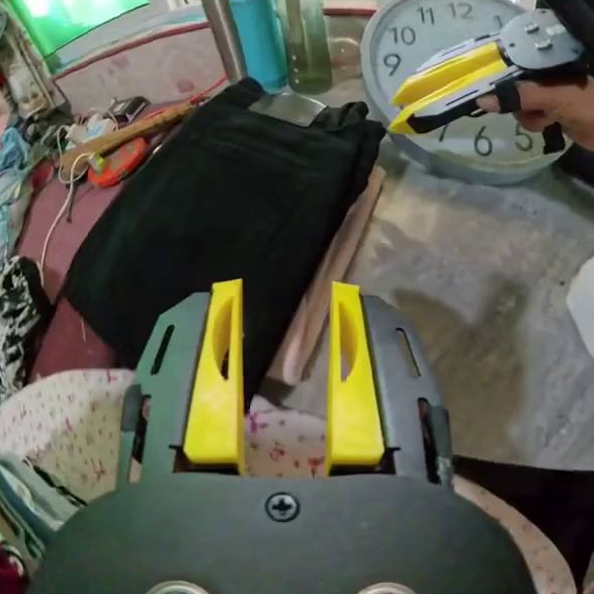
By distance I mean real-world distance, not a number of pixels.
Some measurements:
what is distance between point [324, 184] and point [233, 241]
8.3 cm
For this image, determine the depth of point [228, 274].
19.5 cm
Give me the range from the camera to point [229, 252].
19.6 cm
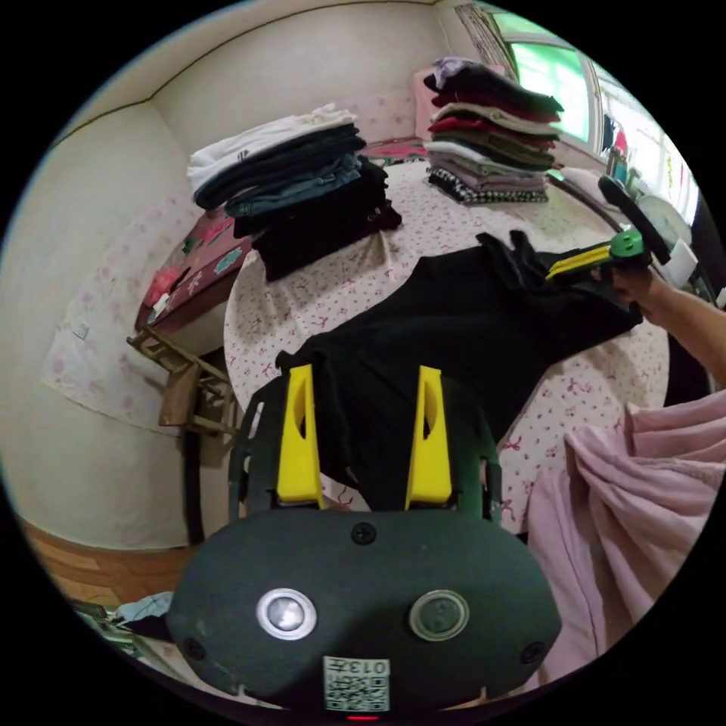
what is distance between point [379, 250] and point [395, 238]
6.4 cm
For this image, determine the depth of point [421, 241].
46.4 cm
Give me the range from the camera to point [231, 282].
97.4 cm
